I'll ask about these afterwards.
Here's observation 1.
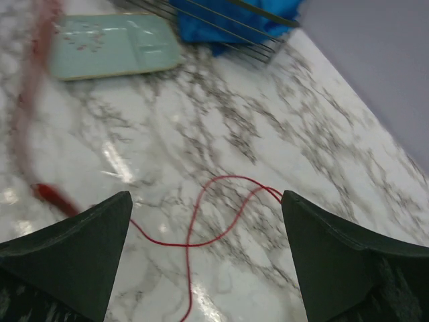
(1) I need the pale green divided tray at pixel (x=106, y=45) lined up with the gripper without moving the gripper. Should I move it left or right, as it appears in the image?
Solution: right
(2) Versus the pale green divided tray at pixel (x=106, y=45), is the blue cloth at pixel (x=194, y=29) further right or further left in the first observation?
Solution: right
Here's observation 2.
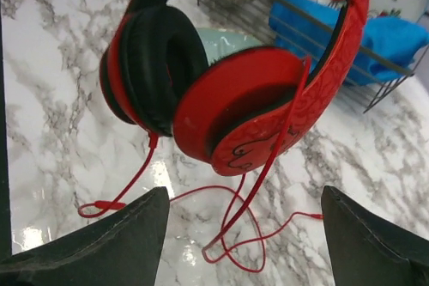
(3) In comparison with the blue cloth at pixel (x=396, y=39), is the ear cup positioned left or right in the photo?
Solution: left
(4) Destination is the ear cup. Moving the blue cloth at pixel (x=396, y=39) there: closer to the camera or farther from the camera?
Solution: closer
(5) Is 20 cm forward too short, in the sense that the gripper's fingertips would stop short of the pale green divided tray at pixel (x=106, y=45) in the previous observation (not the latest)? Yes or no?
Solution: yes
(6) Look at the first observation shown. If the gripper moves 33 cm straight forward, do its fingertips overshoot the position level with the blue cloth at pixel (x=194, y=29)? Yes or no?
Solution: no
